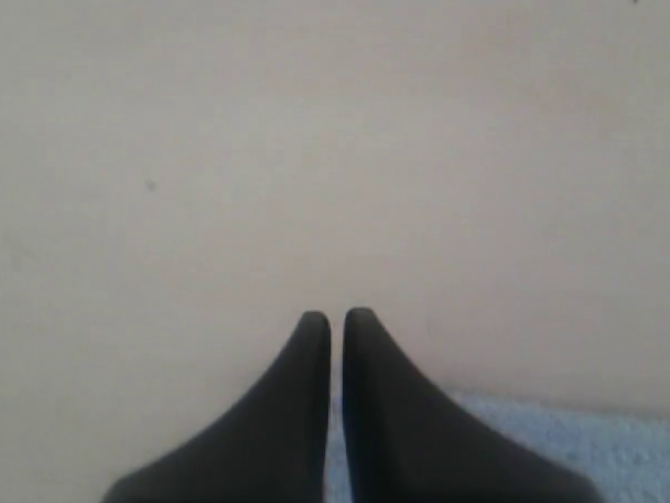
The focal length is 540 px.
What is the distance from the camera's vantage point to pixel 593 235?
201 mm

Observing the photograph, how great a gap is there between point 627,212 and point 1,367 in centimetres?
25.7

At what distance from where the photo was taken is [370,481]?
0.07 metres

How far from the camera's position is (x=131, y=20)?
26.2 centimetres

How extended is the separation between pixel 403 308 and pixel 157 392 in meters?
0.10

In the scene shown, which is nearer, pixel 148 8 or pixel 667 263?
pixel 667 263

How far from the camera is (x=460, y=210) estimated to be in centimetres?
21.2

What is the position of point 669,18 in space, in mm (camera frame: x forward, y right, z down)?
(215, 133, -93)

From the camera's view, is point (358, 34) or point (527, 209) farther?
point (358, 34)

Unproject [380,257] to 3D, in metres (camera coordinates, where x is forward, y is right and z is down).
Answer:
(0.213, 0.018, 0.002)

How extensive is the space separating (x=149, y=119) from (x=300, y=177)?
3.08 inches

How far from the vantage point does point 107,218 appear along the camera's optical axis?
0.783ft

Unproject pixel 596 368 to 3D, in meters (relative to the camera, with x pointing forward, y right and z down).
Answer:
(0.191, 0.091, 0.040)

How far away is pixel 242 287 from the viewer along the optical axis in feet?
0.72

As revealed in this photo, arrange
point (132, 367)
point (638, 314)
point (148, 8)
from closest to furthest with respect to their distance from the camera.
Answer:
point (638, 314), point (132, 367), point (148, 8)

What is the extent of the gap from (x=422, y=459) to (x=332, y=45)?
21.1 cm

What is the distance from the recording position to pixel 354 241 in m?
0.22

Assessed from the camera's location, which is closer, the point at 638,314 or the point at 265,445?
the point at 265,445

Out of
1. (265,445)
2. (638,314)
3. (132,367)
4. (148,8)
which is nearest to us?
(265,445)

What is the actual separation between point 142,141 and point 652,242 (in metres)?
0.21

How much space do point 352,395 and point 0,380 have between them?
0.20 m

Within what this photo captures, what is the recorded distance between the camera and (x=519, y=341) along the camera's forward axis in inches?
7.77

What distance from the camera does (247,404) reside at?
78mm
